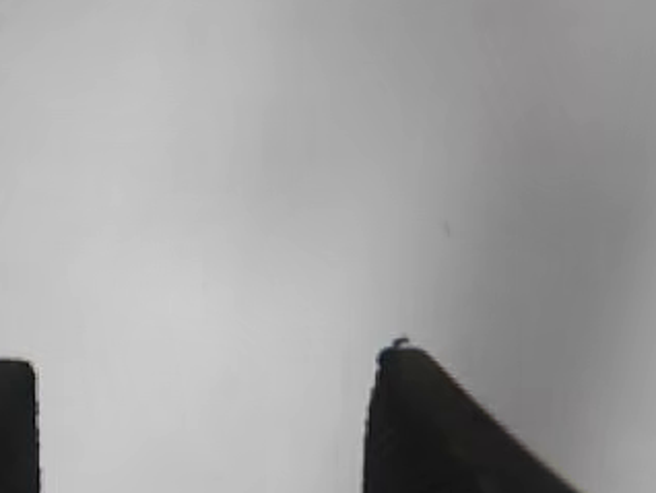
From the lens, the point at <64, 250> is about 12.2 inches away.
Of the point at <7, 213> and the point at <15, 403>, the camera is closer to the point at <15, 403>.
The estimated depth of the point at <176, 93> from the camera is 11.9 inches.
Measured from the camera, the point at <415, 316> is 12.4 inches away.
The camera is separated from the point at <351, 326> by 12.4 inches.
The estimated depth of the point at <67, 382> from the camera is 12.5 inches.
